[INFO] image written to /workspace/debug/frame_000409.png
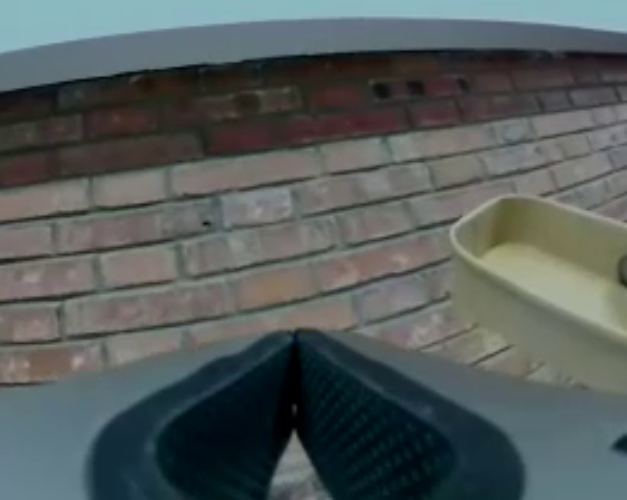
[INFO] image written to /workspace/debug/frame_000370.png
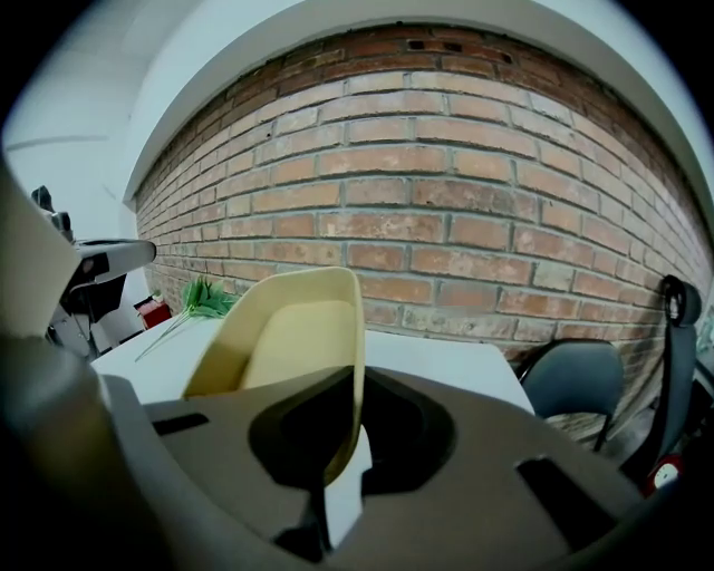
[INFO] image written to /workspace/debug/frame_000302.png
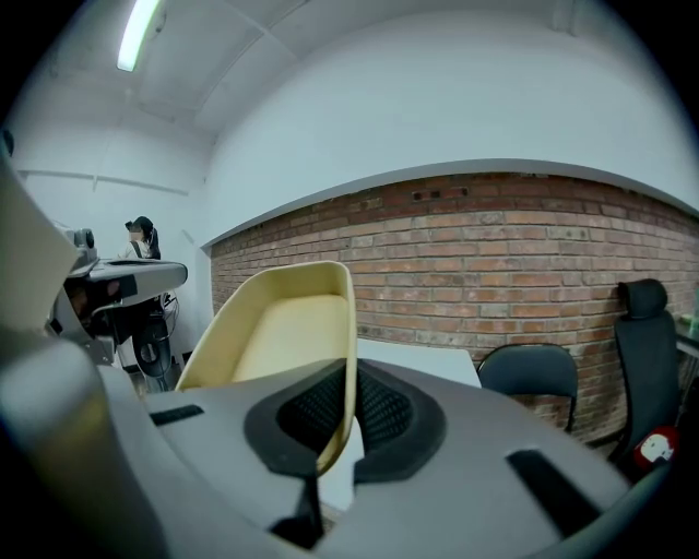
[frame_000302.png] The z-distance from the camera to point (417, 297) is 63 centimetres.
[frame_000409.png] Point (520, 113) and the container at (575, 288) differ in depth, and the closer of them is the container at (575, 288).
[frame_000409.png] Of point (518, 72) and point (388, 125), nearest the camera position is point (388, 125).
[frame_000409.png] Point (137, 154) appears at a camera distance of 49 centimetres.
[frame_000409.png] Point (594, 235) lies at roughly 23 centimetres from the camera.
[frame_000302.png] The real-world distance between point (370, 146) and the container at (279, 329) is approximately 71 centimetres.
